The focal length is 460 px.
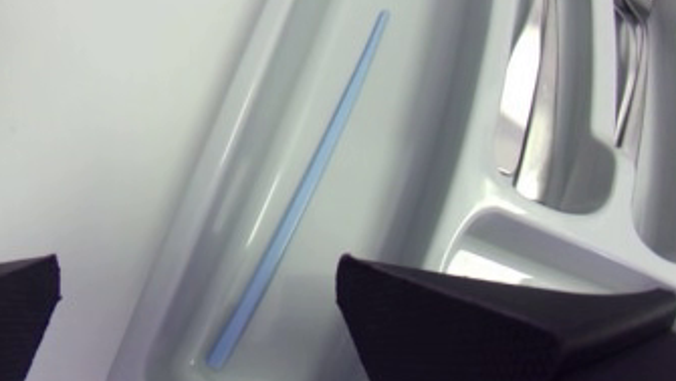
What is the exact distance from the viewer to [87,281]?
18.0 centimetres

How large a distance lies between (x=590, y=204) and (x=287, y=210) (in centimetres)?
12.3

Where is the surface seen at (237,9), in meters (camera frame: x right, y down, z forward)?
(-0.048, -0.092, 0.214)

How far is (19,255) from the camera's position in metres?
0.18

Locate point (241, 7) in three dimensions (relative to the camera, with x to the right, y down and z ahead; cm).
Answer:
(-4.6, -9.3, 21.5)

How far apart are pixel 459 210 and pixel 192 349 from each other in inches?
4.52

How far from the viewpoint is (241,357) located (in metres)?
0.18

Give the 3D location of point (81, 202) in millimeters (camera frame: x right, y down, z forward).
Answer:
(-117, 7, 188)

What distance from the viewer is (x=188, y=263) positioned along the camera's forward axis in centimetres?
15.0

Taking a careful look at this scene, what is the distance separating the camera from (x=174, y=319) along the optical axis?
154 millimetres

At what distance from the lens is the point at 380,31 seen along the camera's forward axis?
0.692ft

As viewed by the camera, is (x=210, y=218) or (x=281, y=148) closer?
(x=210, y=218)

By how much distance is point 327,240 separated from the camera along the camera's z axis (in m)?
0.19

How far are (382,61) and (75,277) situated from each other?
173mm

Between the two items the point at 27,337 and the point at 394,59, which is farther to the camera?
the point at 394,59

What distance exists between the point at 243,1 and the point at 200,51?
0.117 feet

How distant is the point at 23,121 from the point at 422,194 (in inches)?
7.85

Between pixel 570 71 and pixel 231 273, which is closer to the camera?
pixel 231 273

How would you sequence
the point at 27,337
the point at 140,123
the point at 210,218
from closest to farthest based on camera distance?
the point at 27,337 → the point at 210,218 → the point at 140,123

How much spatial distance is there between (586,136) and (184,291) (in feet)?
0.58

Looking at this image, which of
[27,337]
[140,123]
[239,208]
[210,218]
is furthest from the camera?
[140,123]

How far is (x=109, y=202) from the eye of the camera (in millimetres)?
189

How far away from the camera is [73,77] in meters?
0.20
